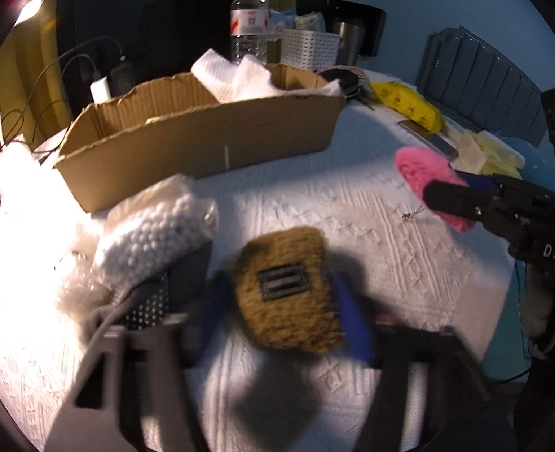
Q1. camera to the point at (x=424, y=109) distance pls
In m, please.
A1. It's about 0.273 m away.

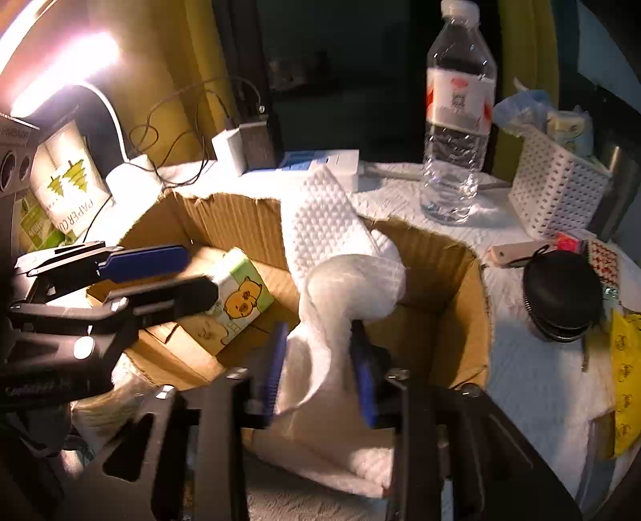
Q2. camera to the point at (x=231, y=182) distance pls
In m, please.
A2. It's about 0.293 m away.

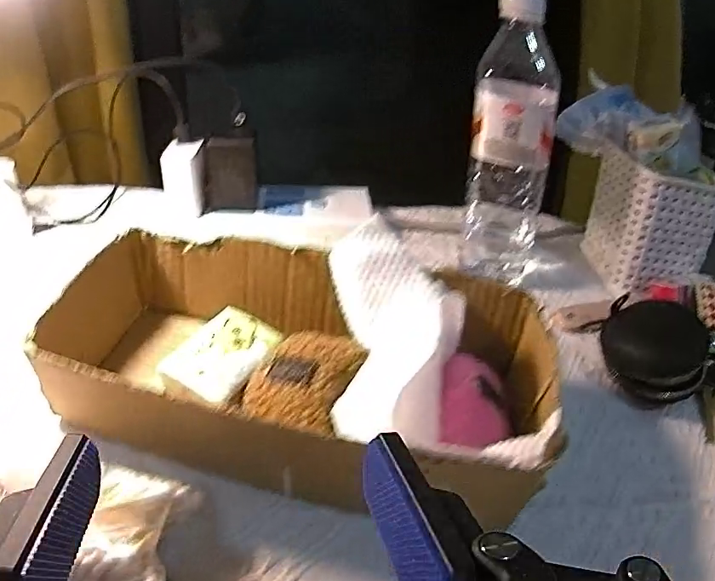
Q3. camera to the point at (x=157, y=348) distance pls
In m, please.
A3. It's about 0.318 m away.

